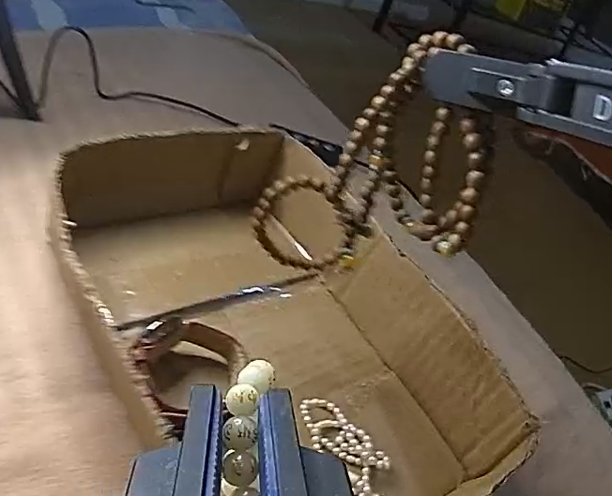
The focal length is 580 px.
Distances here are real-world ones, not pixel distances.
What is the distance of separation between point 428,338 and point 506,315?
0.504ft

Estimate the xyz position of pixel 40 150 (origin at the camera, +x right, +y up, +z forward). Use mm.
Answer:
(-193, 73, 390)

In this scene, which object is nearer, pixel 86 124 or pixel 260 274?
pixel 260 274

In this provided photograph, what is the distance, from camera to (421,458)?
0.299m

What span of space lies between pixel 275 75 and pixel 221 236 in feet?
1.005

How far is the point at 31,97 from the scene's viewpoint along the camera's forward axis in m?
0.407

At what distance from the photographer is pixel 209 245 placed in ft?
1.195

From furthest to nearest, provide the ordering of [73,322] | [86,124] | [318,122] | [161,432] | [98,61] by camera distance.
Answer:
1. [318,122]
2. [98,61]
3. [86,124]
4. [73,322]
5. [161,432]

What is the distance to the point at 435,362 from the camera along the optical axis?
0.321 meters

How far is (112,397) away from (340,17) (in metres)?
1.953

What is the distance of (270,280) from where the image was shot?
0.362 metres

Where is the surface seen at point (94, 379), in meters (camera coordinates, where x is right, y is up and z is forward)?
(-0.105, -0.066, 0.271)

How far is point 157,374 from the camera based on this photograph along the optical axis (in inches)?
11.19

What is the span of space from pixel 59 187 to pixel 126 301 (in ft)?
0.240

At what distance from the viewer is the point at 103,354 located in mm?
265

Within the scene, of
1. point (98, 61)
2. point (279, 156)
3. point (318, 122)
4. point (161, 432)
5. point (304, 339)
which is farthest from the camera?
point (318, 122)

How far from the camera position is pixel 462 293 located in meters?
0.443

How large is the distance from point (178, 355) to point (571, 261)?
1.183 metres

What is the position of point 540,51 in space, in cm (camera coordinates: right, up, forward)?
(121.9, 99.9, 268.0)

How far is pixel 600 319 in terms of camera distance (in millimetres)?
1133

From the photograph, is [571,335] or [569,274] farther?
[569,274]

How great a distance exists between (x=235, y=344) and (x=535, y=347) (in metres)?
0.260
